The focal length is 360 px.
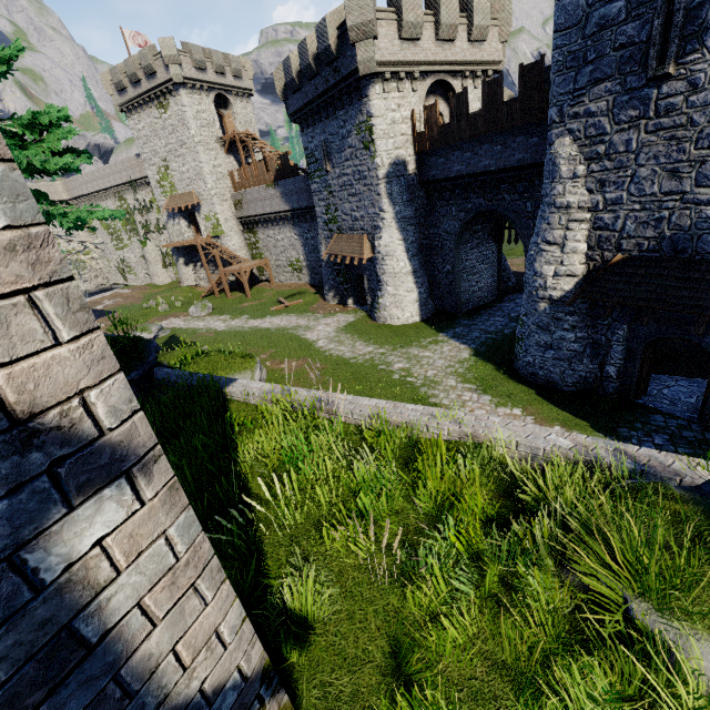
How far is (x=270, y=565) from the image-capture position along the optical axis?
4.11 m

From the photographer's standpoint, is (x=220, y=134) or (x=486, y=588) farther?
(x=220, y=134)

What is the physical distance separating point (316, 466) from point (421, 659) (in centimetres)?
267

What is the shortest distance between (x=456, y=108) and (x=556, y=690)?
71.1ft

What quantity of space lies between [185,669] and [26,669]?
79 centimetres

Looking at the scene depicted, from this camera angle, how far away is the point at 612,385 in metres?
13.4

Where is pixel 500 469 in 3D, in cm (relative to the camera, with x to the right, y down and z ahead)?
(194, 152, 471)

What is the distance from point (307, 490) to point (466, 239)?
20.8 m

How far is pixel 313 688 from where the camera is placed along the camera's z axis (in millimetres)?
2977

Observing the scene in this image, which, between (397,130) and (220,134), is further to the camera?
(220,134)

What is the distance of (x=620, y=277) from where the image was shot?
38.2 feet

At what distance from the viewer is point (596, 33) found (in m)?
10.4

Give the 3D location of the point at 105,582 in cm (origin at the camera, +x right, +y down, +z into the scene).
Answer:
(-98, 90, 140)

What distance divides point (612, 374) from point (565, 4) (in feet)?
39.6

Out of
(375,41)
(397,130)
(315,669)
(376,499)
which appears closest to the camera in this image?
(315,669)

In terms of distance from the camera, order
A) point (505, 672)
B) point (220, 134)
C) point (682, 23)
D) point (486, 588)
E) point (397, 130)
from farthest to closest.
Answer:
point (220, 134) > point (397, 130) > point (682, 23) > point (486, 588) > point (505, 672)

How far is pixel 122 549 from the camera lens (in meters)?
1.45

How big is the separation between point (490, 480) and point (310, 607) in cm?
268

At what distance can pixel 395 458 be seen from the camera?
5.41m

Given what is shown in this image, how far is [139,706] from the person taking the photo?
5.11ft

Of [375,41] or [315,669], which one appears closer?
[315,669]

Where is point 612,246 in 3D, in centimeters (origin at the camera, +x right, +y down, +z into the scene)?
(871, -365, 1198)

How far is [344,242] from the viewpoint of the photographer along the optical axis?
26.2 metres
